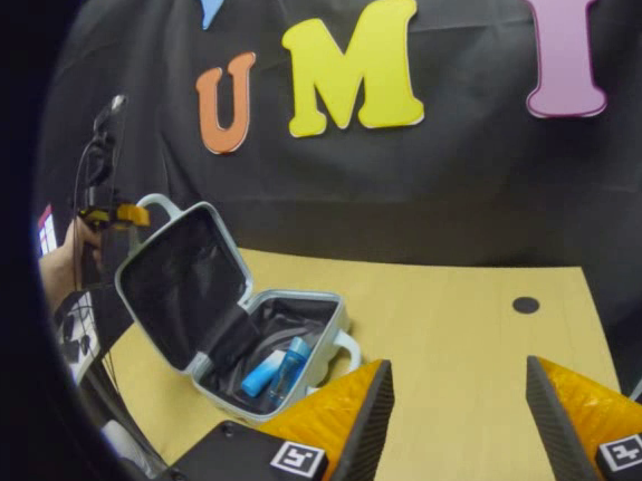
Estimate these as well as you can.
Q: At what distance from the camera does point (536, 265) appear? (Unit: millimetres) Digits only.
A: 721
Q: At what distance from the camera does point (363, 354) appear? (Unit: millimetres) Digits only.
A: 629
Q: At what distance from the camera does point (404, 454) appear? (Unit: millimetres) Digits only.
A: 413
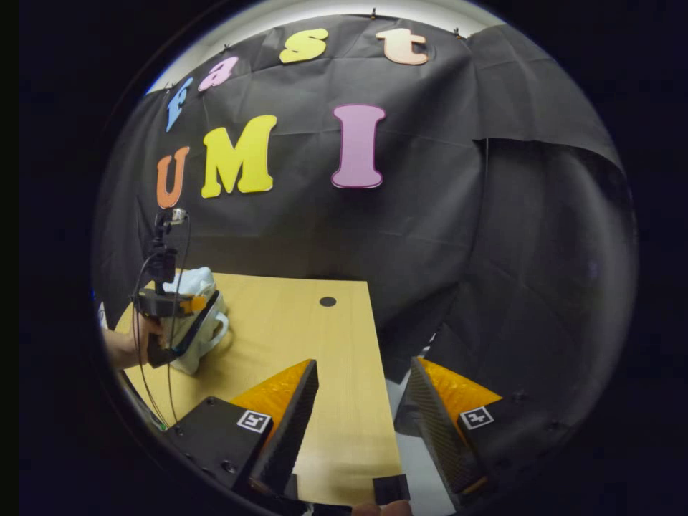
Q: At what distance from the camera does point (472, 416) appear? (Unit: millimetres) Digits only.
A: 58
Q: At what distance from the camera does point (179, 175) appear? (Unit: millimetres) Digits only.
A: 697
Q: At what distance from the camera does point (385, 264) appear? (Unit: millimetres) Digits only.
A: 858
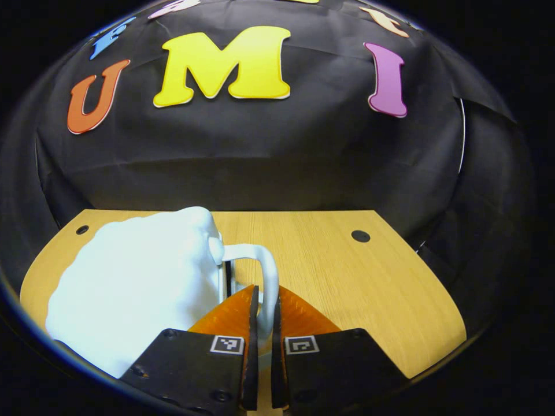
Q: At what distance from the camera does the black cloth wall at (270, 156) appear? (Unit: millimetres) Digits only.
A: 435
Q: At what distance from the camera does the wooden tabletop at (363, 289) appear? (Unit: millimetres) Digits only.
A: 284
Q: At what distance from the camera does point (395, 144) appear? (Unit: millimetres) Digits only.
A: 454
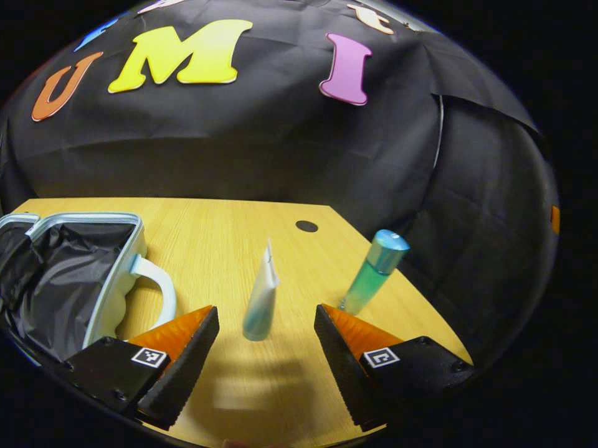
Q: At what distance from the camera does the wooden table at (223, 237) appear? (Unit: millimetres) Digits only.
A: 335
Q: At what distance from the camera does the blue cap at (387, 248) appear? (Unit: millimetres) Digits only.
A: 171
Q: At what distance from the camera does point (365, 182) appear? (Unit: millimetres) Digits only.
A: 605
